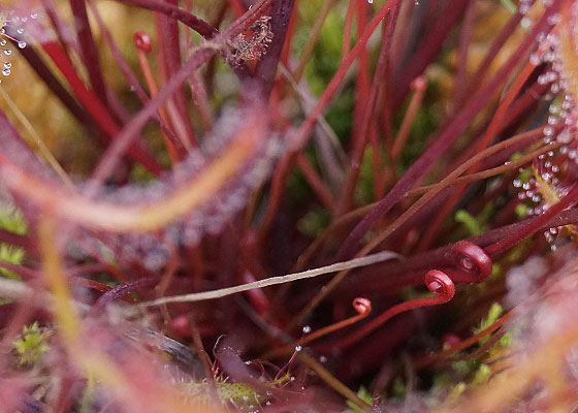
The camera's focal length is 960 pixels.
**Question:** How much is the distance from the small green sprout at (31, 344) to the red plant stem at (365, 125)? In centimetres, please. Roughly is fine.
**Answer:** Approx. 4 cm

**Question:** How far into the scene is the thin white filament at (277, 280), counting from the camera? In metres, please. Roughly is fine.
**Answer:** Approx. 0.09 m

